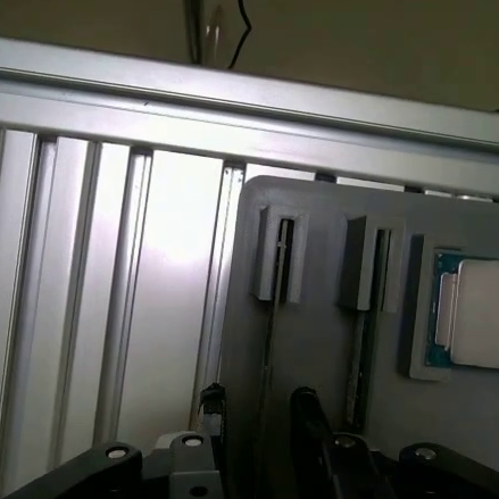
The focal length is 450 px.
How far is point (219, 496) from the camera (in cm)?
8.2
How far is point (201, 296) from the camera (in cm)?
19.0
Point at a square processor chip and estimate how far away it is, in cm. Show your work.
Location: (492, 319)
Edge pixels: (490, 367), (498, 260)
Apparent span = sqrt((498 - 490)^2 + (367 - 260)^2) = 107 px
True span: about 4.2 cm
Distance from the camera = focal length * true span / apparent span = 450 * 4.2 / 107 = 17.7 cm
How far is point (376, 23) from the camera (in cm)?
102.5
